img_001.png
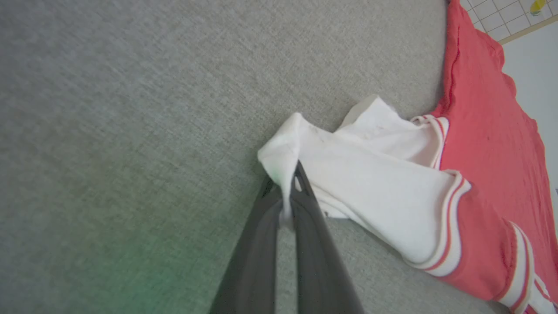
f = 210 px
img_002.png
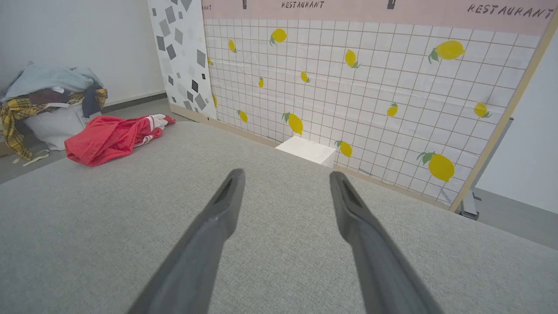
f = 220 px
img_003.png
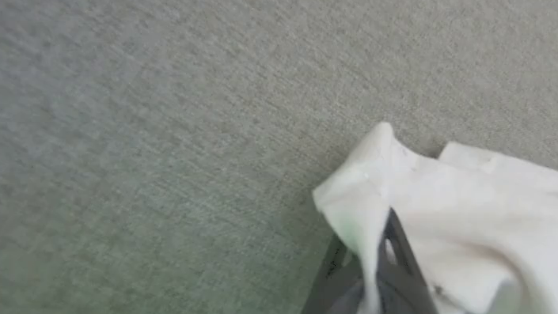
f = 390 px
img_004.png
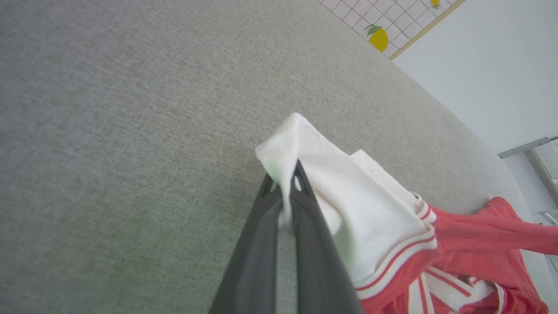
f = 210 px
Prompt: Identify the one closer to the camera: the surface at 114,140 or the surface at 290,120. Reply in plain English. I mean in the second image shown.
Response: That would be the surface at 114,140.

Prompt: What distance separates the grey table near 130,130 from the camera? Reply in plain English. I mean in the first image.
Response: Depth: 83 millimetres.

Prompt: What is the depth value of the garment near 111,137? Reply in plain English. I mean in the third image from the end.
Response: It's 420 millimetres away.

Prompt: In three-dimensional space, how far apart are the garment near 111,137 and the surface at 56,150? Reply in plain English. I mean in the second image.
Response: Best guess: 1227 millimetres.

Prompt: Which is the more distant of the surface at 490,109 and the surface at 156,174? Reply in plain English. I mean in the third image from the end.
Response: That's the surface at 490,109.

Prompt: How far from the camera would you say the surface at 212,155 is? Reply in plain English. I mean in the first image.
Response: 93 millimetres from the camera.

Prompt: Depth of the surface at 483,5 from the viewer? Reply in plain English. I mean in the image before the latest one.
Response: Depth: 173 millimetres.

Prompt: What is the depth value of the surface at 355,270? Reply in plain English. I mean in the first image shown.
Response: It's about 121 millimetres away.

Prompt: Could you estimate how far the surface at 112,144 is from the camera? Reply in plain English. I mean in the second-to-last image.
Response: Around 107 millimetres.

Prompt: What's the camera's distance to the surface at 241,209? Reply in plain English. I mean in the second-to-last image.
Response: The depth is 112 millimetres.

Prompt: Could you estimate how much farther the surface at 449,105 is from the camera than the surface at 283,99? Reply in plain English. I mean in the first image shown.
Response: Depth difference is 68 millimetres.

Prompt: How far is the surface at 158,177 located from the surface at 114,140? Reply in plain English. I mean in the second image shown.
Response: Somewhere around 150 millimetres.

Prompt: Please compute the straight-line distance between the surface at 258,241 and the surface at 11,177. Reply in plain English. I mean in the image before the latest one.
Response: Roughly 58 millimetres in a straight line.

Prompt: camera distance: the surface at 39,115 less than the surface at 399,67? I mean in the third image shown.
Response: Yes.

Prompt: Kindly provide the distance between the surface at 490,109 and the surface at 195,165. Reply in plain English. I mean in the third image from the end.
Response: The distance is about 796 millimetres.

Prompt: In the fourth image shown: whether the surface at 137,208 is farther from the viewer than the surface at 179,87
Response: No.

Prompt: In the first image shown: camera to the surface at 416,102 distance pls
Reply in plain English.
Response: Close to 162 millimetres.

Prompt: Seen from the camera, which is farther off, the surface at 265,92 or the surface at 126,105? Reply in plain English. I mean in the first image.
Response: The surface at 265,92 is more distant.

